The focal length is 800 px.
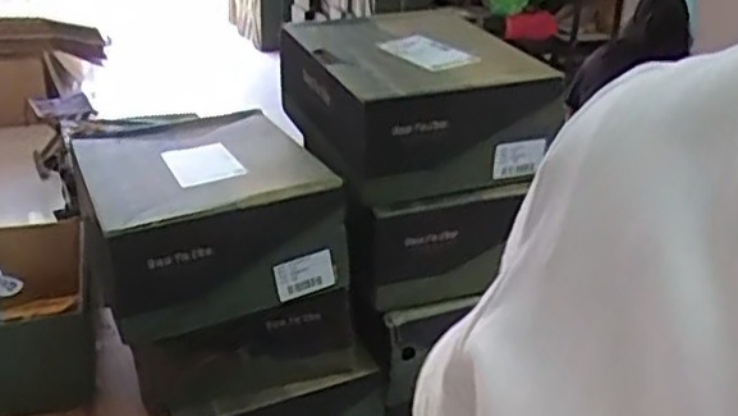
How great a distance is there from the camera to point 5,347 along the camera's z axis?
36.88 inches

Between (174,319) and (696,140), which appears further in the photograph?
(174,319)

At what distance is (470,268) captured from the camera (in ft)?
3.120

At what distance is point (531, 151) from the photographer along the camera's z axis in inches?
37.50

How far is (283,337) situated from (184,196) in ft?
0.682

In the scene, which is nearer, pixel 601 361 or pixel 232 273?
pixel 601 361

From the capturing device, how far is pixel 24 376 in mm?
988

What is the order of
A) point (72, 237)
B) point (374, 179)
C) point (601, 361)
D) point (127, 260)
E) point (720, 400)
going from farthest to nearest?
point (72, 237), point (374, 179), point (127, 260), point (601, 361), point (720, 400)

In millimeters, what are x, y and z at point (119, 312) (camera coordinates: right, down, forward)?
(-246, 104, 790)

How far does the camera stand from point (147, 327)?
0.816m

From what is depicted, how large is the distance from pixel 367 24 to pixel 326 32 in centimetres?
7.7

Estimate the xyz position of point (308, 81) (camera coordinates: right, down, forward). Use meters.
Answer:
(-0.078, -0.165, 1.040)

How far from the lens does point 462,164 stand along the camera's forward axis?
36.11 inches

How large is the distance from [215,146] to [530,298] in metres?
0.764

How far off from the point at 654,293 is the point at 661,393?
0.028m

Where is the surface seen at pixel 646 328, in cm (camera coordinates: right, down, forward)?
(7.6, 3.3, 21.9)

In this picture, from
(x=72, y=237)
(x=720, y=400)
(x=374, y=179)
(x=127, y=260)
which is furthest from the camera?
(x=72, y=237)

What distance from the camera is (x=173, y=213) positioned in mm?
803

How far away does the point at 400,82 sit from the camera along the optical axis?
875mm

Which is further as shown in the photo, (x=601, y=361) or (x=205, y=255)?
(x=205, y=255)

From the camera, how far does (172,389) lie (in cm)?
88.3

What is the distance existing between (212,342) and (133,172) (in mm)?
217

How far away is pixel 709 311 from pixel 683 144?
0.054 metres
